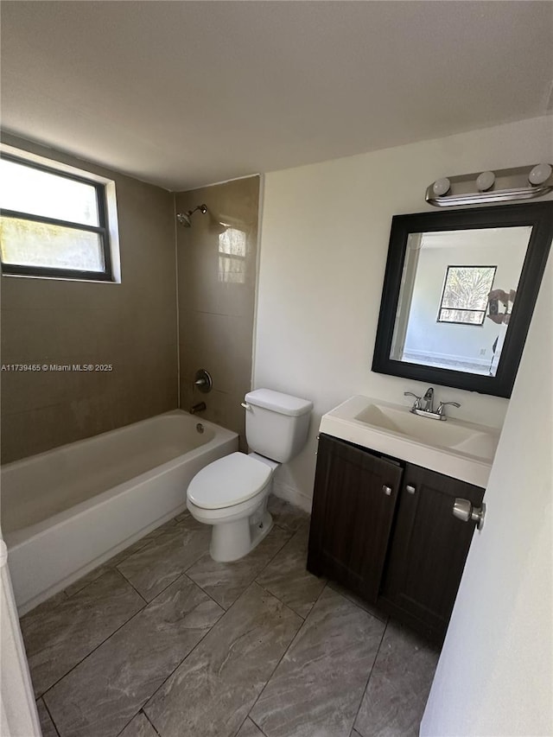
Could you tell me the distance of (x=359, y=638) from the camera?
1.33 meters

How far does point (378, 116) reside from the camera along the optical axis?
4.02 ft

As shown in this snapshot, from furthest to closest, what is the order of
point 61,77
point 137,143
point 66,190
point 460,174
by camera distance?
point 66,190
point 137,143
point 460,174
point 61,77

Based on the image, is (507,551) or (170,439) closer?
(507,551)

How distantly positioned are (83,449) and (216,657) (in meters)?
1.57

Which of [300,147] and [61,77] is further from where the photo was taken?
[300,147]

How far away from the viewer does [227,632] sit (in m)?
1.32

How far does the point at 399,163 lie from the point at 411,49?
1.99 ft

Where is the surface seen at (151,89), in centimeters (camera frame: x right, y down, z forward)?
(-47, -106, 114)

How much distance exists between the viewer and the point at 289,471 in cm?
216

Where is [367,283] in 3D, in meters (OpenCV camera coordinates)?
(0.50, -0.46, 1.64)

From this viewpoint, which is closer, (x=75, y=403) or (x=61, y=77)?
(x=61, y=77)

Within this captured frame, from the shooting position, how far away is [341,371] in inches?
71.2

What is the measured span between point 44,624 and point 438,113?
2.70 m

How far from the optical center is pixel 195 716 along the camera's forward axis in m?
1.05

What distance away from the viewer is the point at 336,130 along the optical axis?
1347 mm

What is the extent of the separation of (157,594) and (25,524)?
0.97 m

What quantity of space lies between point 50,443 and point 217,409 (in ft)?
3.75

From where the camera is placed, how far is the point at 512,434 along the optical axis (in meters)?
0.68

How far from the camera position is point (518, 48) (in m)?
0.86

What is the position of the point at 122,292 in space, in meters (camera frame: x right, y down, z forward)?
(-1.13, -0.56, 2.20)

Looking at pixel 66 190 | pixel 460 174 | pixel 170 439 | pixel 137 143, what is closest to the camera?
pixel 460 174

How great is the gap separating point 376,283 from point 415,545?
4.08 feet
